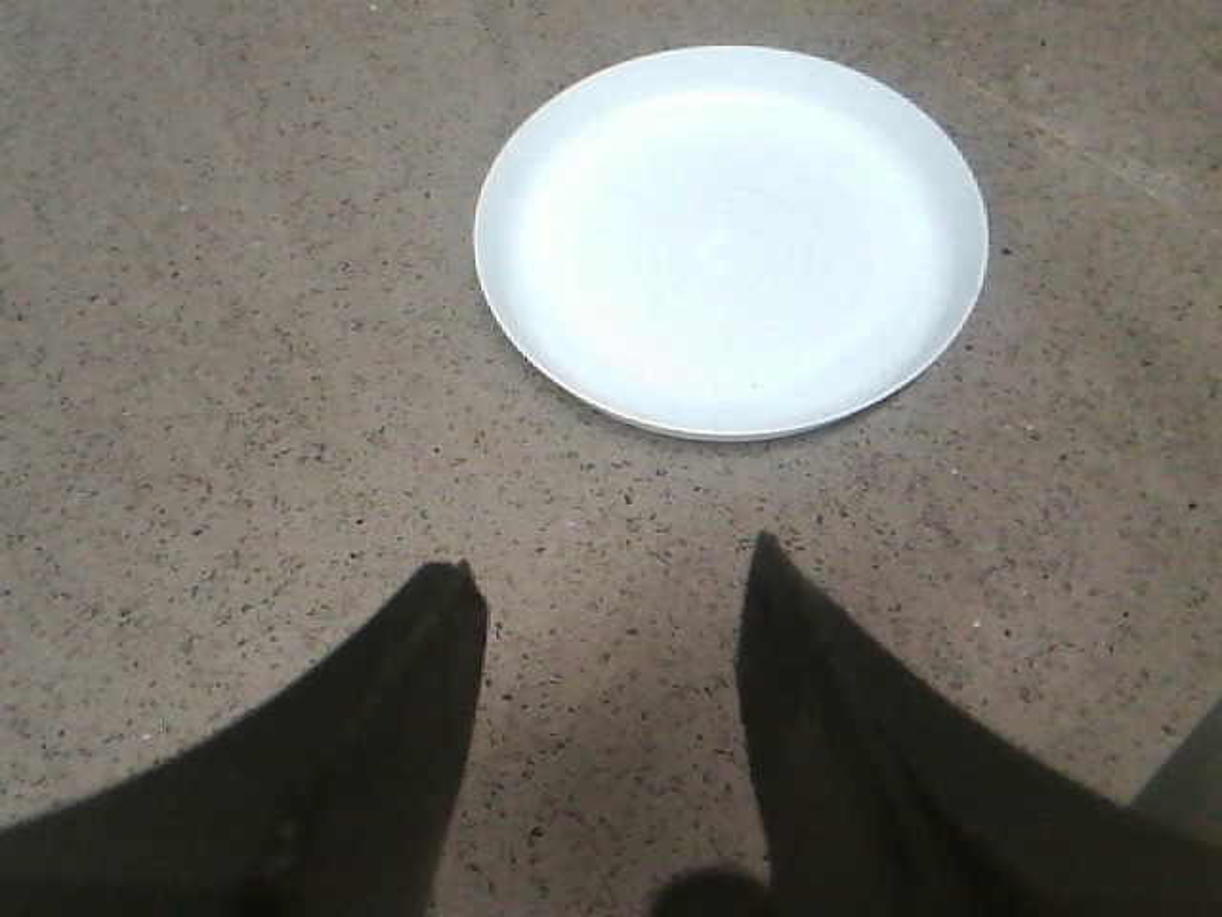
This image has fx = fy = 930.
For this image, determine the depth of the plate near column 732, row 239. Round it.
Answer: 36 centimeters
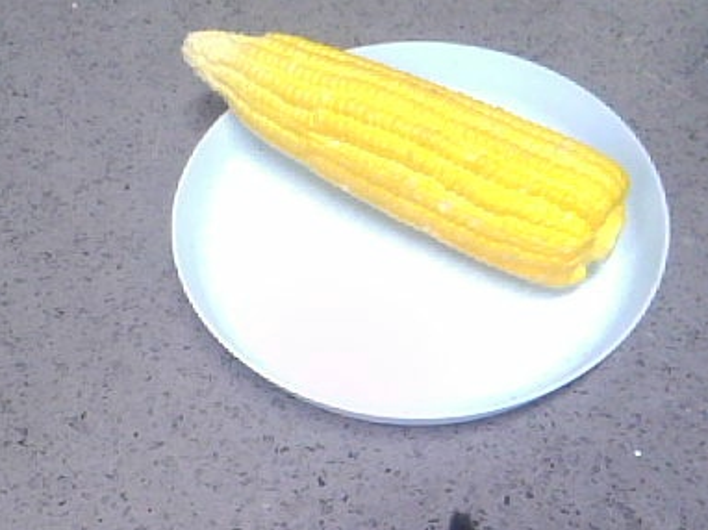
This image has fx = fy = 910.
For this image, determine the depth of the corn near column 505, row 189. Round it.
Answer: 31 centimeters
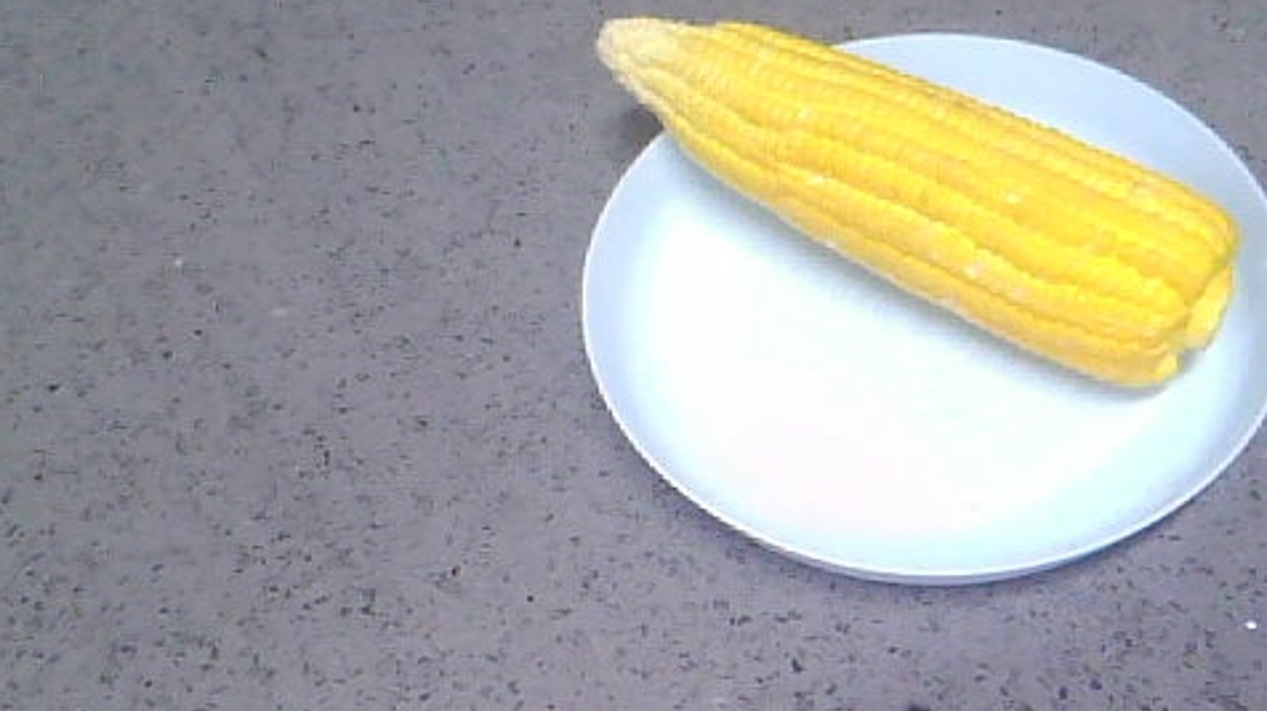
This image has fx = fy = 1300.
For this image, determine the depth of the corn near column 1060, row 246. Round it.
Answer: 31 centimeters
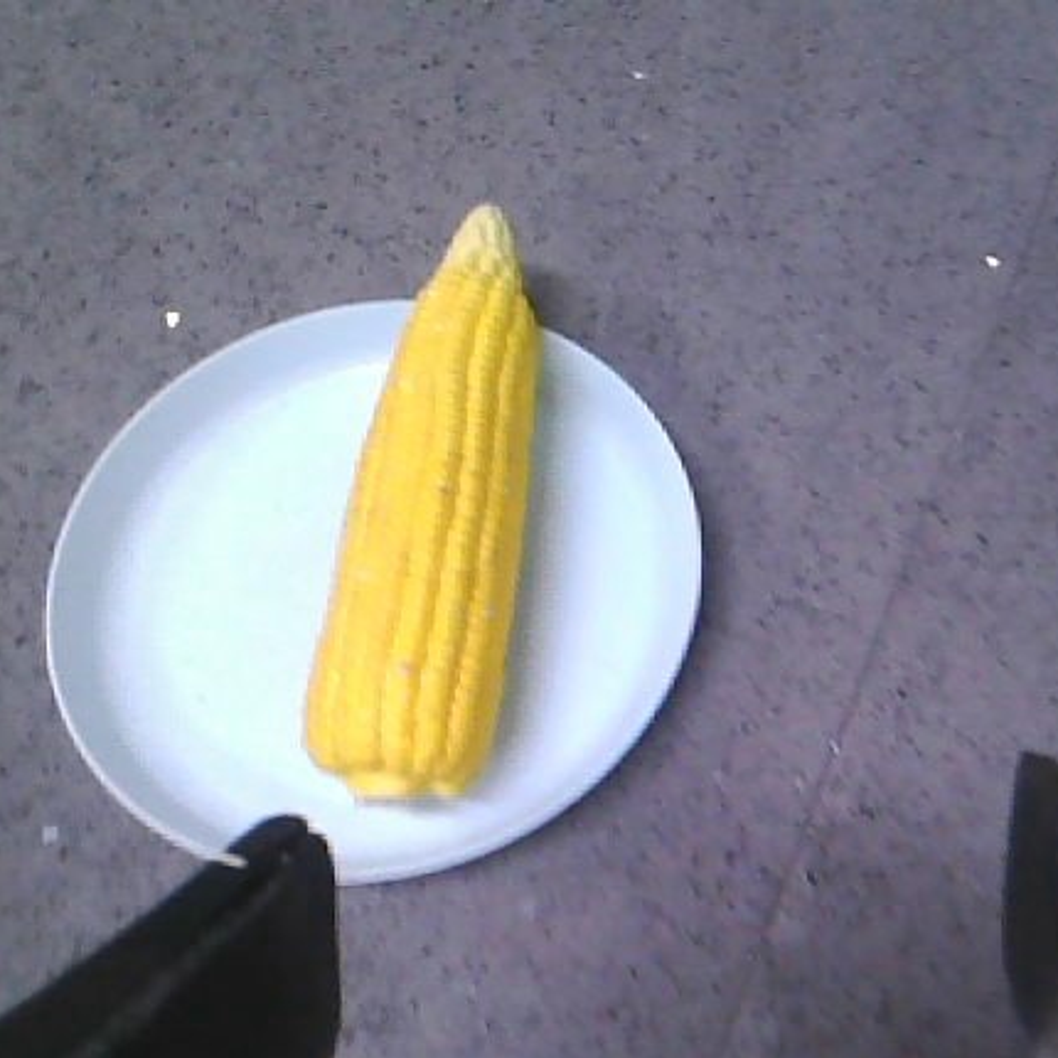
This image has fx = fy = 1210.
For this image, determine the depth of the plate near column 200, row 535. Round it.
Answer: 37 centimeters
